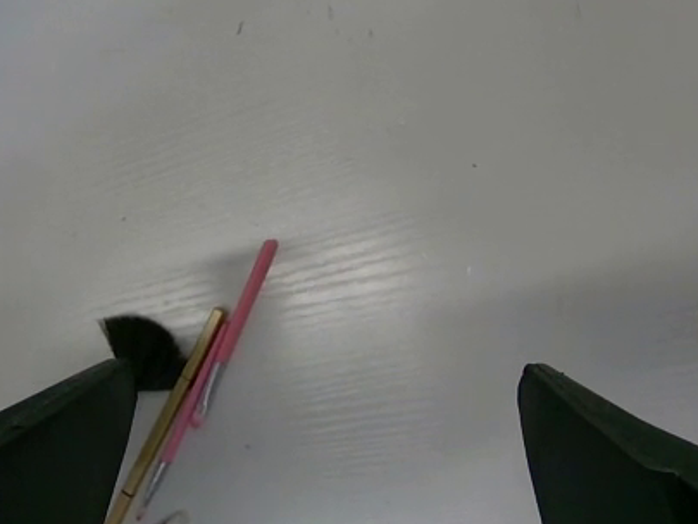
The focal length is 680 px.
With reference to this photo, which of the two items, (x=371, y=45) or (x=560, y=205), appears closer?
(x=560, y=205)

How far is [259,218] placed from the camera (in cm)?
33.9

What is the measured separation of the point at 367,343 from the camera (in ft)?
1.066

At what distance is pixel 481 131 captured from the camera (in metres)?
0.311

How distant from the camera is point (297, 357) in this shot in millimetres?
334

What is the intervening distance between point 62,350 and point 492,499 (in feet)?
0.784

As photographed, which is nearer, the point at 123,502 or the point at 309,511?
the point at 309,511

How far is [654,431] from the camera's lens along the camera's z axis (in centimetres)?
9.8

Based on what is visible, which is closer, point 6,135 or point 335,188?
point 335,188

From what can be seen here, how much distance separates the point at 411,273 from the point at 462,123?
7.3 centimetres

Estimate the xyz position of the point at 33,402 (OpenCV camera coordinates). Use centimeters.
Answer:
(-5.5, 2.4, 11.5)

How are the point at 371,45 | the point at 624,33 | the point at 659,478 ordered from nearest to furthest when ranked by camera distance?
1. the point at 659,478
2. the point at 624,33
3. the point at 371,45

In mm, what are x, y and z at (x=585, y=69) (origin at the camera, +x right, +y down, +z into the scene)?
(104, -84, 300)

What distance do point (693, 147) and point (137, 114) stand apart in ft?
0.878

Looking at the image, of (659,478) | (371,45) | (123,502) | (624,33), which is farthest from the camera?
(123,502)

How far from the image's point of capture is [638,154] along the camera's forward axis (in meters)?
0.294

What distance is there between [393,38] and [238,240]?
12.3cm

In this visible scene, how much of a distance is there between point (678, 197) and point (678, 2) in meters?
0.083

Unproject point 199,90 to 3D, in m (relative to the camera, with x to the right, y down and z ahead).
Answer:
(-0.076, -0.087, 0.346)

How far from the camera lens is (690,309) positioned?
0.947 feet

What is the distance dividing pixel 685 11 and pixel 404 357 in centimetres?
19.4

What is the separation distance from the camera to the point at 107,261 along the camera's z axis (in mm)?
360

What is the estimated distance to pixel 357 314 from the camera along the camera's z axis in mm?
326
